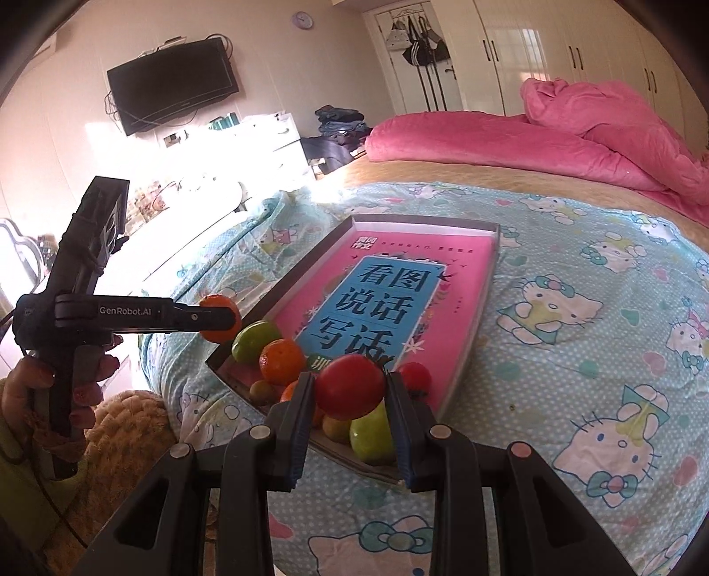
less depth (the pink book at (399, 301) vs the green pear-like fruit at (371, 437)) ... The green pear-like fruit
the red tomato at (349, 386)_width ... 3.1 cm
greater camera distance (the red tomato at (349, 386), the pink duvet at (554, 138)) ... The pink duvet
